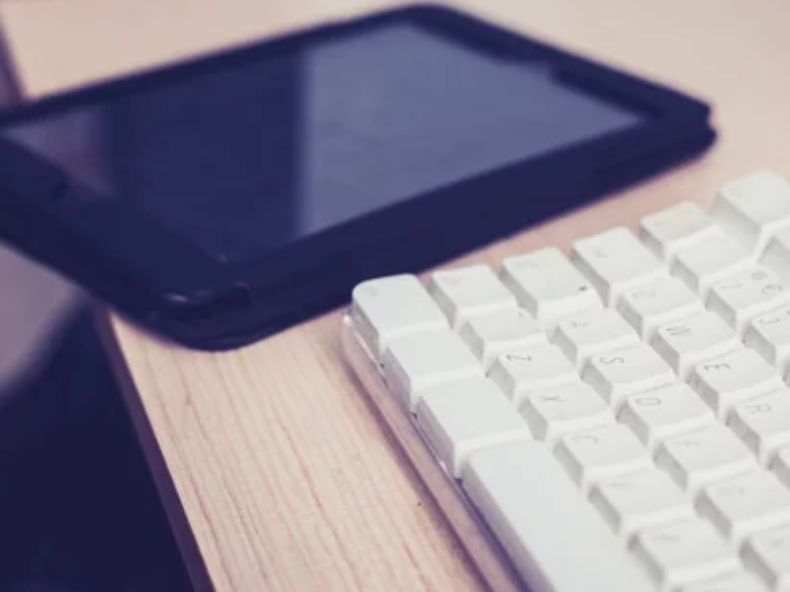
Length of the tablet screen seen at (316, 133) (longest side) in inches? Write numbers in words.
Six inches
